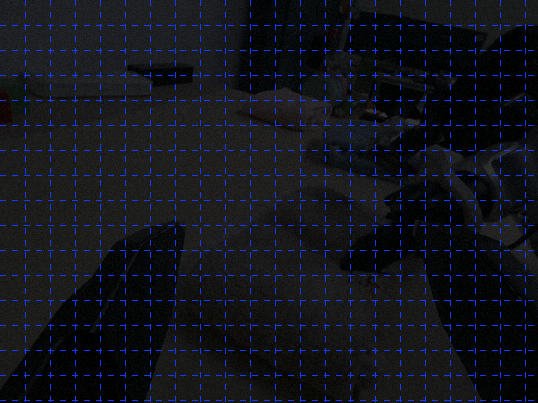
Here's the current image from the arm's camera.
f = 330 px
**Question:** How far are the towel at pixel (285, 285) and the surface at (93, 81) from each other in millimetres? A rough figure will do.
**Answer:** 543 millimetres

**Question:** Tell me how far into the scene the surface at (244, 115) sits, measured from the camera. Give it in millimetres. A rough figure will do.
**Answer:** 645 millimetres

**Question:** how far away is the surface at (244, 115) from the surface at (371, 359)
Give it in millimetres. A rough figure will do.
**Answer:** 548 millimetres

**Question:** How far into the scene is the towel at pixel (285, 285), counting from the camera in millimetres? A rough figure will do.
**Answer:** 192 millimetres

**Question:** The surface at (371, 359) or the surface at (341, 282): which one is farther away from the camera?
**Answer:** the surface at (341, 282)

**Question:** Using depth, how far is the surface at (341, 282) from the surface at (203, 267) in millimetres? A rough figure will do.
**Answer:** 88 millimetres

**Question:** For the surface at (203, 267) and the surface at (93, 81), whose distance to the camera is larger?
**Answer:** the surface at (93, 81)

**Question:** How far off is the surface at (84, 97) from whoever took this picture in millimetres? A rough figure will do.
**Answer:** 557 millimetres

